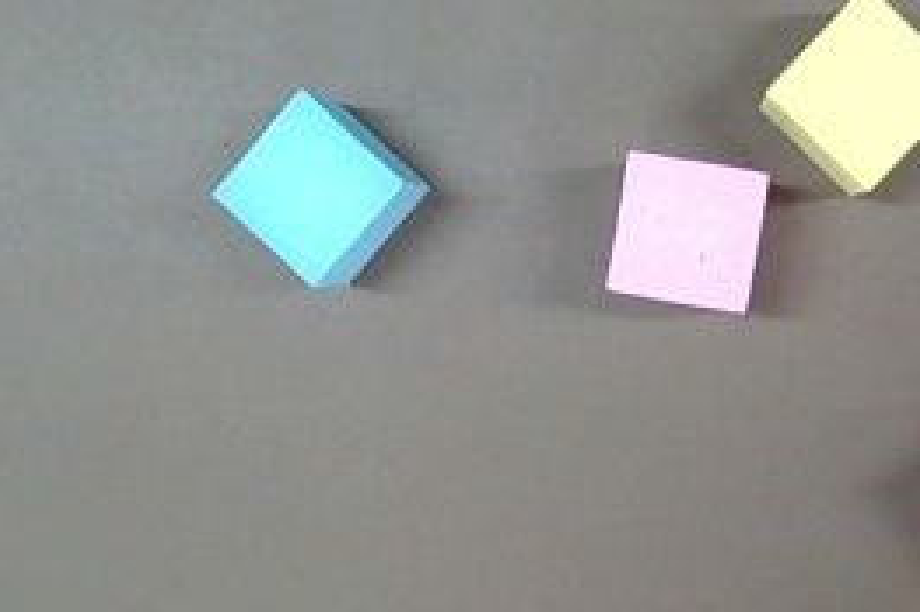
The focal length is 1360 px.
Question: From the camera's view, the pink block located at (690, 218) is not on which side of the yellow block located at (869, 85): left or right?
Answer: Right.

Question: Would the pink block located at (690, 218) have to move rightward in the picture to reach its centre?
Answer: No.

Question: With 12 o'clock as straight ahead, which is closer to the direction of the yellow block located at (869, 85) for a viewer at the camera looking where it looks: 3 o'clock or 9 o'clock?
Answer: 3 o'clock.

